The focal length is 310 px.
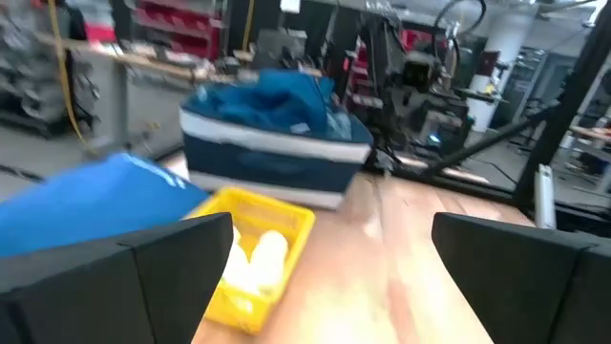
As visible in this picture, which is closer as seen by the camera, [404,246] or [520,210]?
[404,246]

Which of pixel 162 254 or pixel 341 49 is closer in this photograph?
pixel 162 254

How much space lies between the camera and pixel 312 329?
288 mm

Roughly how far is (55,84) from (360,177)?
2731 millimetres

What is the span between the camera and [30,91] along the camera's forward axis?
2.236 metres

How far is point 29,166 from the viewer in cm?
196.3

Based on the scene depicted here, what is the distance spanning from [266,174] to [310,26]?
448.2 cm

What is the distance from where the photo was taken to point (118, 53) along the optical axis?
6.479ft

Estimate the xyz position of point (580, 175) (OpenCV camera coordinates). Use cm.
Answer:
(342.9, 0.7, 384.2)

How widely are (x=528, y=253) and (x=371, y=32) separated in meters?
0.687

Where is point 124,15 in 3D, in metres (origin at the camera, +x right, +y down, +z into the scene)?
(-2.579, -2.234, 4.299)

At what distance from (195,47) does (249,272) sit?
4.736 m

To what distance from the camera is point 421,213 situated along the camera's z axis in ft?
1.888

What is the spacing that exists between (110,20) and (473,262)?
9.579ft

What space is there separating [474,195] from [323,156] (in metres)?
0.470

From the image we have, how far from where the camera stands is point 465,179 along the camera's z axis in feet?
2.497

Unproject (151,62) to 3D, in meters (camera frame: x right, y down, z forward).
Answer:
(-0.997, -0.713, 1.951)

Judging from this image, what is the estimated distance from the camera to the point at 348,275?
1.217 feet

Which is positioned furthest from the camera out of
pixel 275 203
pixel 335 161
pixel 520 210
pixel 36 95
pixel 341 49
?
pixel 341 49

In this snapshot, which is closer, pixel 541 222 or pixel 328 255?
pixel 328 255

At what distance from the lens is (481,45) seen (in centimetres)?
421.9

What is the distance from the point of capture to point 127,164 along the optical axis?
0.357 m

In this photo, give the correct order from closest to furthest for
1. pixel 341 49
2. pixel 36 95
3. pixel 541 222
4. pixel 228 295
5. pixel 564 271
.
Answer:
1. pixel 564 271
2. pixel 228 295
3. pixel 541 222
4. pixel 36 95
5. pixel 341 49
